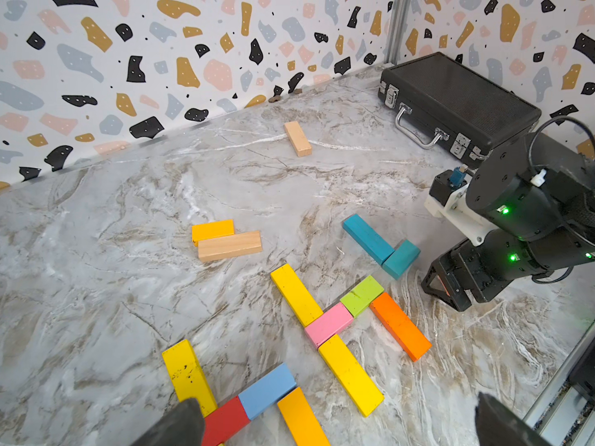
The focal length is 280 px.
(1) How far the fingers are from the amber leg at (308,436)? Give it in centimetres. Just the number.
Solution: 23.7
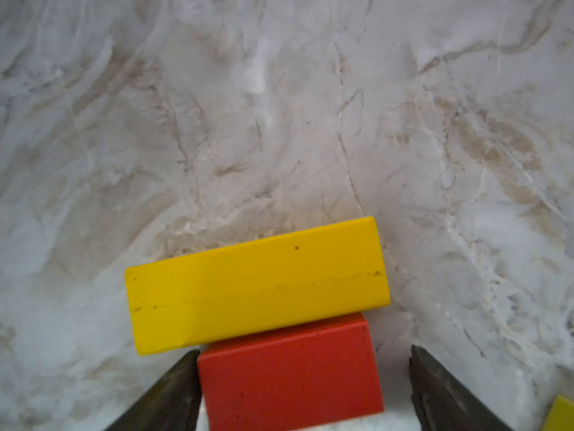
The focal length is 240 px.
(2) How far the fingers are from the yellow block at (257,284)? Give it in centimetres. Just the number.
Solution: 3.7
